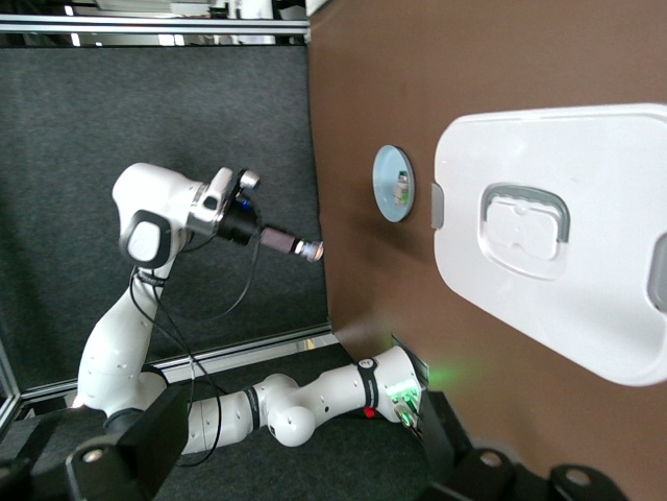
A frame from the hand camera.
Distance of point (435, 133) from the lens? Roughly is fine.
Roughly 81 centimetres
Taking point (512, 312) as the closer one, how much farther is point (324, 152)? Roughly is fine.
Roughly 99 centimetres
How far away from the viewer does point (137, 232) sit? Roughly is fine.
Roughly 57 centimetres
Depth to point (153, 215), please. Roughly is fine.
Roughly 57 centimetres
